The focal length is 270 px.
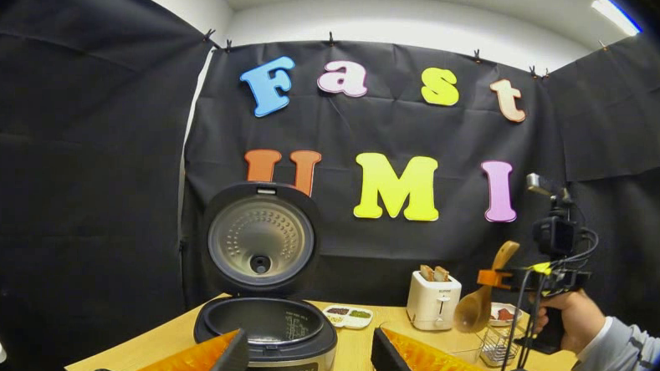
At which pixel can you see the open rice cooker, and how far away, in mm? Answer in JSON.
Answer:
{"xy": [268, 353], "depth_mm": 284}

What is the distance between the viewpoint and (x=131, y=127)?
827 millimetres

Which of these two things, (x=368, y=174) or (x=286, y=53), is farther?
(x=286, y=53)

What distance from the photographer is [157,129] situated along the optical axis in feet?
3.092

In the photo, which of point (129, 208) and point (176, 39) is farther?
point (176, 39)

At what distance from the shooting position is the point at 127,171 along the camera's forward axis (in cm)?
82.1

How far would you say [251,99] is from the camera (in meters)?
1.166

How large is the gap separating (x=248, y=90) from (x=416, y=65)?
0.814m

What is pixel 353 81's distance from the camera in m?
1.147

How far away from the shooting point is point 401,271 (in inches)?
38.51

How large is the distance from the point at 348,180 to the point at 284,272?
0.627 m

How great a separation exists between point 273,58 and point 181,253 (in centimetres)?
115.5

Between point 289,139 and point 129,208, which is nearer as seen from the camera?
point 129,208

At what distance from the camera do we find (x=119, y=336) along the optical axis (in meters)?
0.655

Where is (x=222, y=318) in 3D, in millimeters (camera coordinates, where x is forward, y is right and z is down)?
(388, -190, 262)

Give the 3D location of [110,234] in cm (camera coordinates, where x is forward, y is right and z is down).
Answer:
(74.0, -82.5, 17.6)

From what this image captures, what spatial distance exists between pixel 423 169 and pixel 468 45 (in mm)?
918

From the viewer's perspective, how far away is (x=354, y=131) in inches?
43.57
